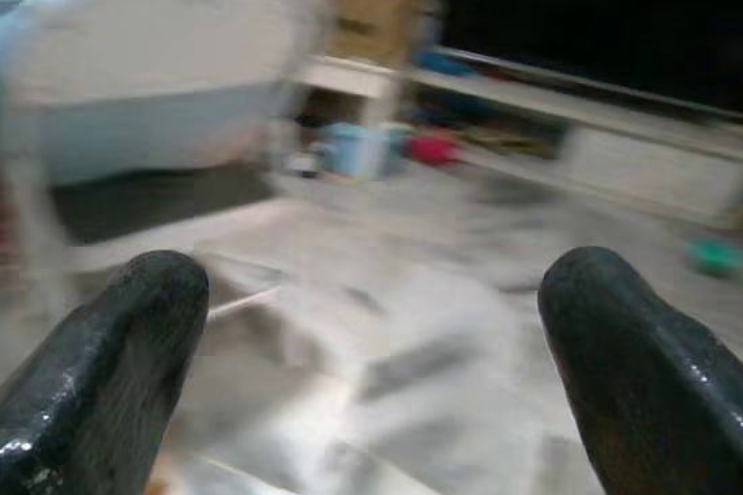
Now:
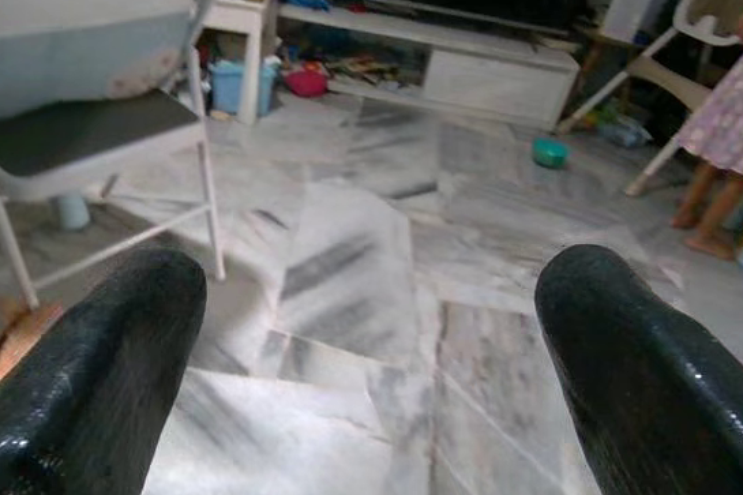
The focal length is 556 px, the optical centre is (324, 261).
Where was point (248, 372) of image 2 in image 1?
[299, 490]
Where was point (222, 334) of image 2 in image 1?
[283, 435]
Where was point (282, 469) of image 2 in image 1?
out of view
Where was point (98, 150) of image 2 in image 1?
[164, 224]
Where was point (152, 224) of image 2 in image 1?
[237, 293]
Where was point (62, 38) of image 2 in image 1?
[138, 105]
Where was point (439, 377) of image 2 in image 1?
out of view
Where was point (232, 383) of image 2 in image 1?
out of view
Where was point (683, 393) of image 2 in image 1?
on the gripper
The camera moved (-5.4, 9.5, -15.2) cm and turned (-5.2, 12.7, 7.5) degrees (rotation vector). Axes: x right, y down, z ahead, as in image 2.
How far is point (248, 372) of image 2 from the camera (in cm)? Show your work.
Same point in image 1: (299, 490)
Lens distortion: small
Without the rotation = (299, 490) rotated by (5.2, -12.7, -7.5) degrees = (203, 448)
Shift in y = 448 - 372 = 76 px
Pixels from centre = 448 - 261 = 187 px
Depth = (focal length * move down - pixels from centre * move ahead) / shift = (556 * 9.5 - 187 * (-15.2)) / 76 = (5282 - (-2842.4)) / 76 = 8124.4 / 76 = 106.9 cm
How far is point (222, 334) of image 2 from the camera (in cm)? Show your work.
Same point in image 1: (283, 435)
Lens distortion: small
Without the rotation = (283, 435) rotated by (5.2, -12.7, -7.5) degrees = (178, 398)
Shift in y = 398 - 334 = 64 px
Pixels from centre = 398 - 261 = 137 px
Depth = (focal length * move down - pixels from centre * move ahead) / shift = (556 * 9.5 - 137 * (-15.2)) / 64 = (5282 - (-2082.4)) / 64 = 7364.4 / 64 = 115.1 cm
